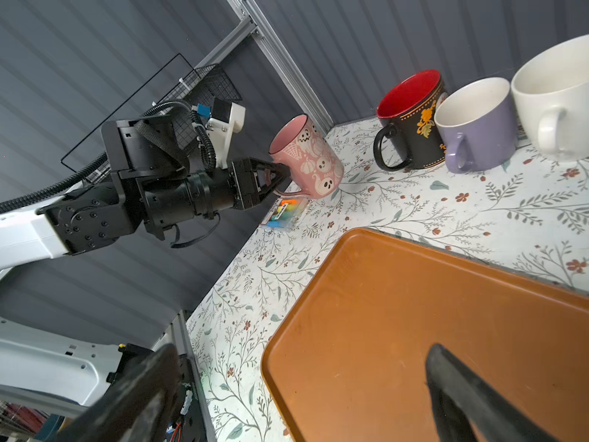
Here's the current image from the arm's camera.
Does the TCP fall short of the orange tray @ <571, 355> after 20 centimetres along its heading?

No

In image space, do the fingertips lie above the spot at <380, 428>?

Yes

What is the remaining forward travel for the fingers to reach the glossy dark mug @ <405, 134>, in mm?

Approximately 348 millimetres

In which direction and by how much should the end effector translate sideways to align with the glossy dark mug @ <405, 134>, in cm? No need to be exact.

Right: 17 centimetres

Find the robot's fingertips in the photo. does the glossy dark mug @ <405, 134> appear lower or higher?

Higher

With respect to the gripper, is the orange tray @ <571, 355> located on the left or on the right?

Right

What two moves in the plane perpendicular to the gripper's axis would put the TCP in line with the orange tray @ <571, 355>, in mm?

Right: 213 millimetres, down: 91 millimetres

